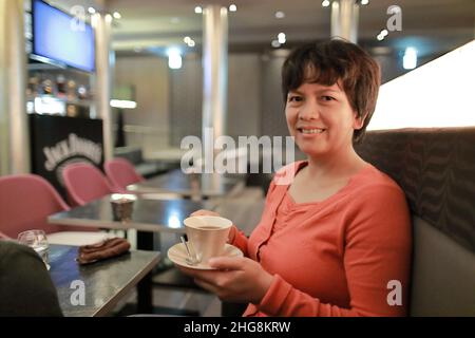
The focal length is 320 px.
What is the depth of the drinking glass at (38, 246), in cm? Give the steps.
Edge pixels: (17, 235), (50, 267)
True size ≈ 14.3 cm
Size in the image = √((50 − 17)² + (267 − 235)²) = 46 px
Depth = focal length × true size / size in the image = 320 × 14.3 / 46 = 99.5 cm
